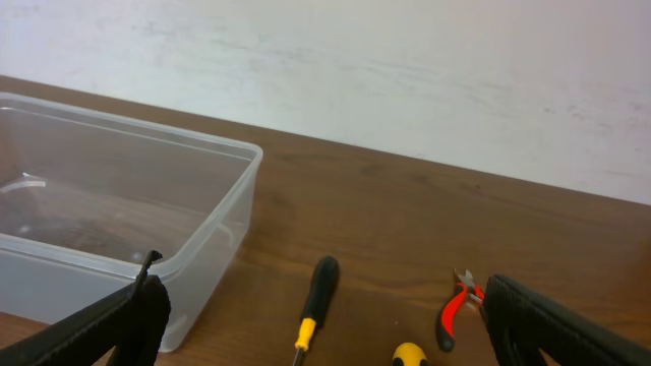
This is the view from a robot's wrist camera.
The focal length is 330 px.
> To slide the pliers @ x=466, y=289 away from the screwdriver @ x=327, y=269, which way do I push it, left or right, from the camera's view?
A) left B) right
B
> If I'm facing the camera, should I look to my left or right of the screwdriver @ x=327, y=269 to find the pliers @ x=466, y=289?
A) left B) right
A
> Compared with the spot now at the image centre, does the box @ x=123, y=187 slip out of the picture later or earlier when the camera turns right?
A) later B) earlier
B
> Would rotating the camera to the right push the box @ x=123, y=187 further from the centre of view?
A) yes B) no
A
